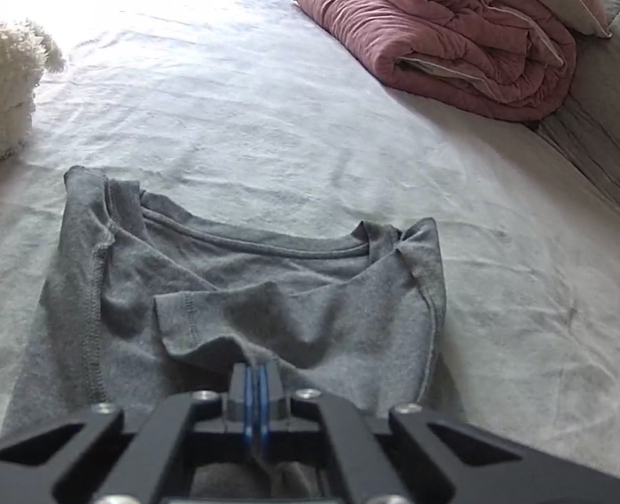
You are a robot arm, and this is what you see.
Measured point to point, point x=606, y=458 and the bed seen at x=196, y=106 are 51.9 cm apart.
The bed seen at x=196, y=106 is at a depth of 47.6 cm.
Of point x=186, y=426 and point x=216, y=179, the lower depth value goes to point x=186, y=426.
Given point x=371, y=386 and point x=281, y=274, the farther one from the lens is point x=281, y=274.
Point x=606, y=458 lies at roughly 28.9 cm from the camera.
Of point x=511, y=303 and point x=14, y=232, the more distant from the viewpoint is point x=511, y=303.
